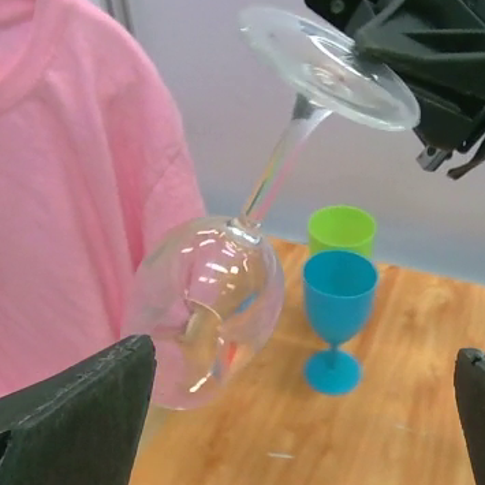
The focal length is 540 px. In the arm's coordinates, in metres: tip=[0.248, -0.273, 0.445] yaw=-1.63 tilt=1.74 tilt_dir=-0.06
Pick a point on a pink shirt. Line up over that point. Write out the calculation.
Pink shirt: at (17, 197)
Where the gripper would land: below the image
Error right in the image ≈ -0.241 m
Error up in the image ≈ 0.272 m
Image right, in the arm's axes = (cos(yaw), sin(yaw)) = (cos(-1.63), sin(-1.63)) = (-0.059, -0.998)
Image up, in the arm's axes = (-sin(yaw), cos(yaw)) = (0.998, -0.059)
Move = error right * image right + error up * image up = -0.241 * (-0.059, -0.998) + 0.272 * (0.998, -0.059) = (0.286, 0.224) m
New position = tip + move = (0.248, -0.273) + (0.286, 0.224) = (0.534, -0.049) m
Distance to move = sqrt(0.286^2 + 0.224^2) = 0.363 m
Lined up before moving (within 0.02 m)? 0.363 >= 0.02, so no
